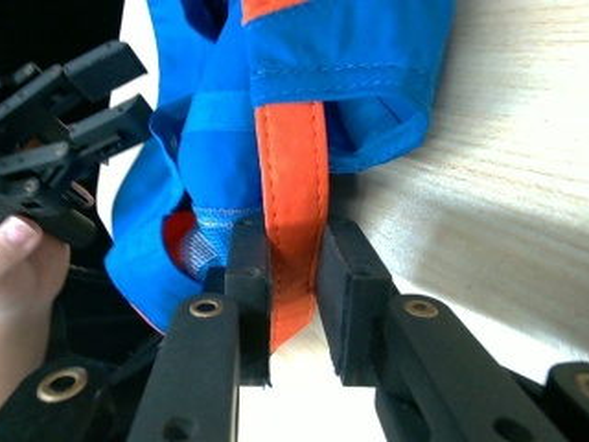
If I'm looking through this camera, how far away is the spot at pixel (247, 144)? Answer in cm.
Somewhere near 12.1 centimeters.
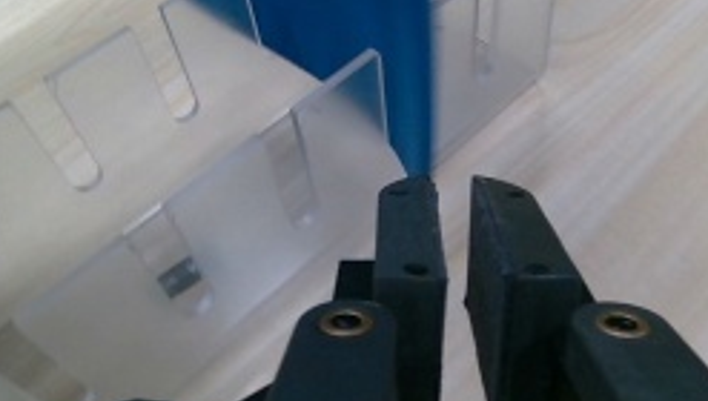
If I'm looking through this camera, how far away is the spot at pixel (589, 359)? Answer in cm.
Somewhere near 6.8 centimeters.
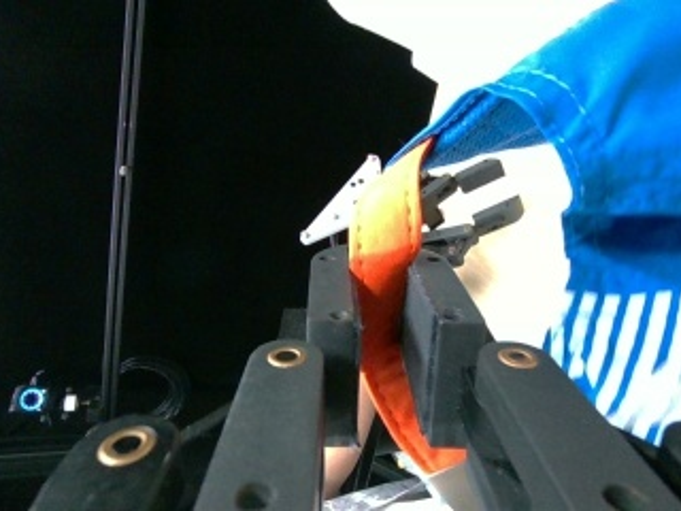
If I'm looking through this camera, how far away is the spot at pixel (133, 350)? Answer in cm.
Somewhere near 117.3 centimeters.
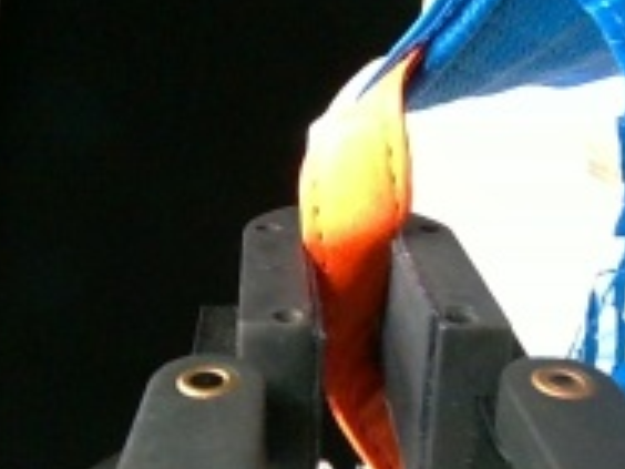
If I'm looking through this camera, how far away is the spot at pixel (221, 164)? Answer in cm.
Somewhere near 133.3 centimeters.
